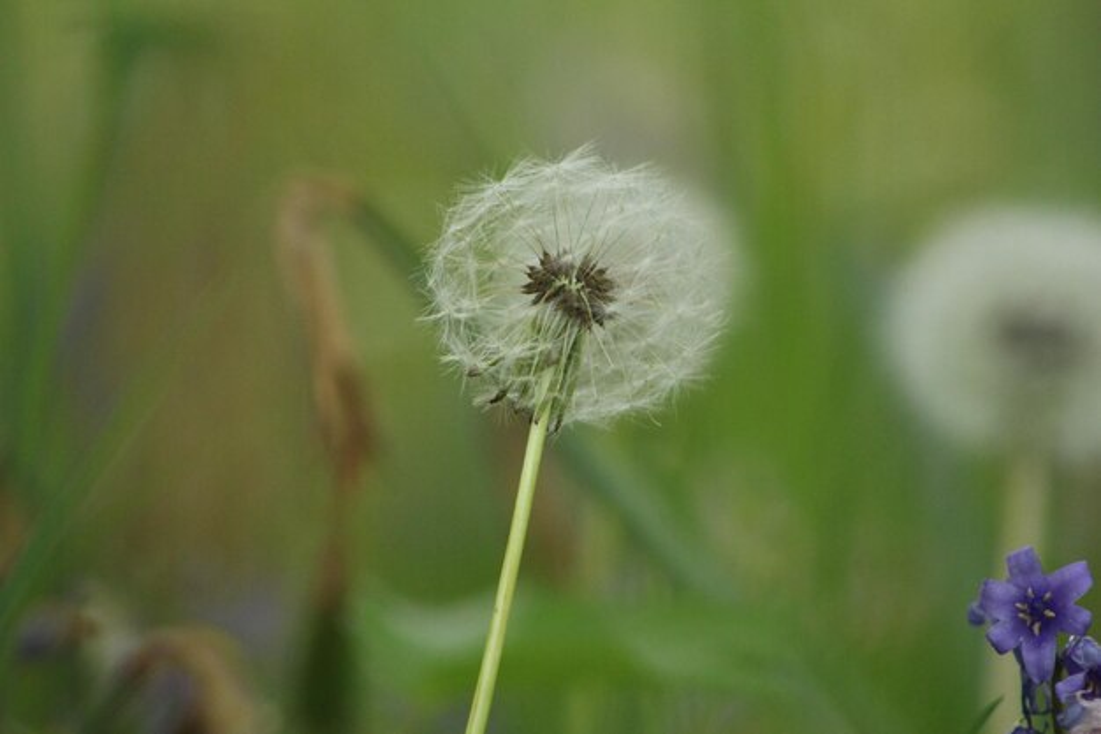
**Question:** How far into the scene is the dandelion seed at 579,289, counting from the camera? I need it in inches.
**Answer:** 15.6

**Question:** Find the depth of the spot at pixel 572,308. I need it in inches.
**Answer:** 15.5

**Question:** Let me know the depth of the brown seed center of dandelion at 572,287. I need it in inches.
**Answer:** 15.6

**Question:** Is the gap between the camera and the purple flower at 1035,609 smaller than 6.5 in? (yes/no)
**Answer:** no

